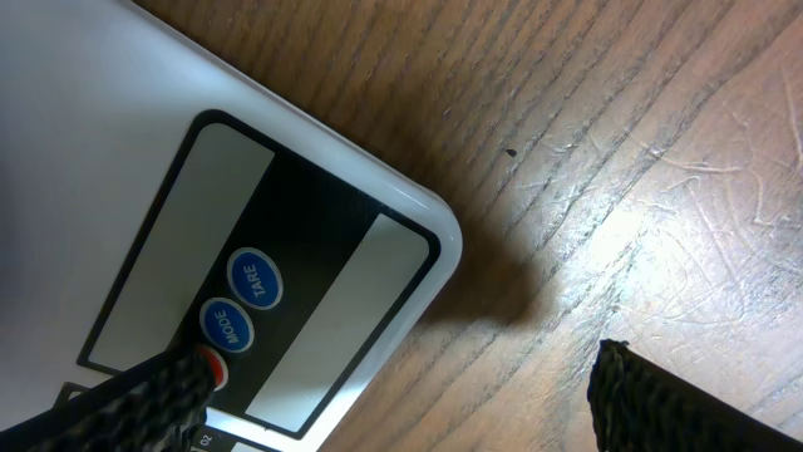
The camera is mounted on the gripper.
1. Under 100 millimeters from my fingertips to the scale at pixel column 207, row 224? (Y/N)
Y.
